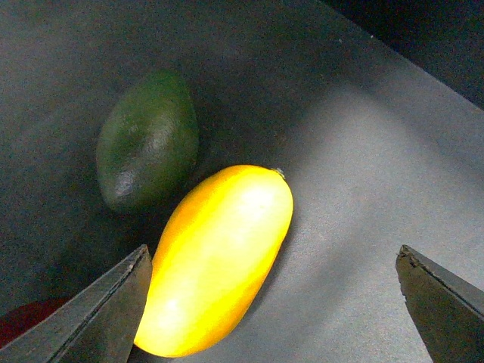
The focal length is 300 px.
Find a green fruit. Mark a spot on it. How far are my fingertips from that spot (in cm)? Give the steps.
Where the fingertips would meet: at (266, 252), depth: about 10.0 cm
Green fruit: at (147, 150), depth: about 16.8 cm
Forward = object depth - fingertip depth = 16.8 - 10.0 = 6.8 cm
Right of the fingertips: about -6.1 cm
Down from the fingertips: about -4.2 cm
Total distance = sqrt(forward^2 + right^2 + down^2) = sqrt(6.8^2 + (-6.1)^2 + (-4.2)^2) = 10.1 cm
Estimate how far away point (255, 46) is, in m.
0.23
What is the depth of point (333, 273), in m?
0.18
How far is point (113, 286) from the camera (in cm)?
7.5
